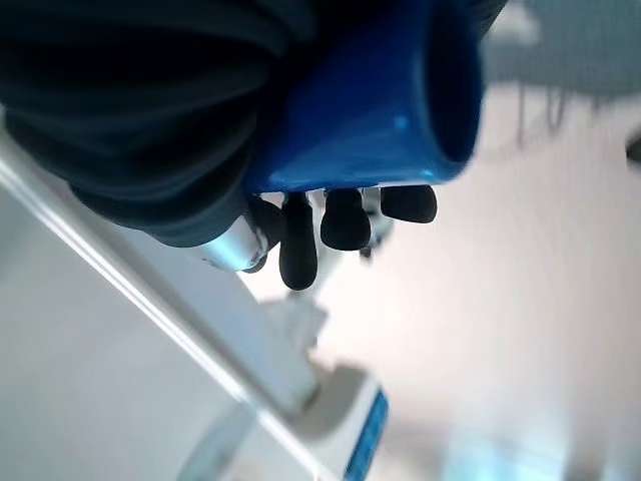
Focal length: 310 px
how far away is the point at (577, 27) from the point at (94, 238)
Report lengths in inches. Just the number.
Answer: 22.6
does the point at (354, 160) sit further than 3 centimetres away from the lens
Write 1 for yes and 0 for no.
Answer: 1
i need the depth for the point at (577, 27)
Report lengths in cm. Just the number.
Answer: 38.8
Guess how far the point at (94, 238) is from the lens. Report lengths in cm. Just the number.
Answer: 16.8
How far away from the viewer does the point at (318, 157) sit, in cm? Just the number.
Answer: 7.0
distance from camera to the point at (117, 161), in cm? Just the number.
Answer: 5.2
